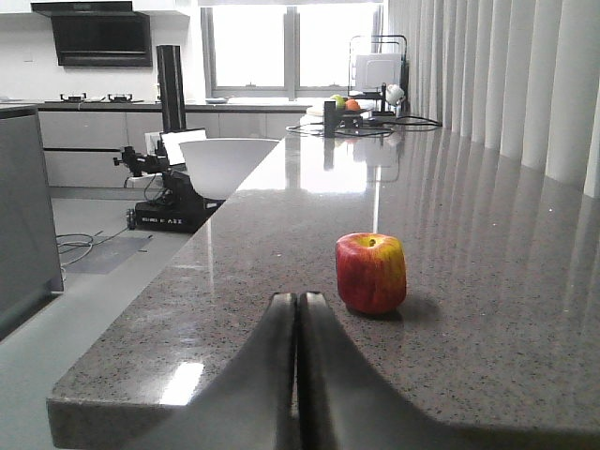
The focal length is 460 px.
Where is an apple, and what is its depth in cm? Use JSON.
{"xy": [369, 258], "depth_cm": 39.2}
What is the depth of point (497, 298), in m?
0.436
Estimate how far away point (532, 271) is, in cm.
49.9
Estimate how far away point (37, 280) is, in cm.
225.3
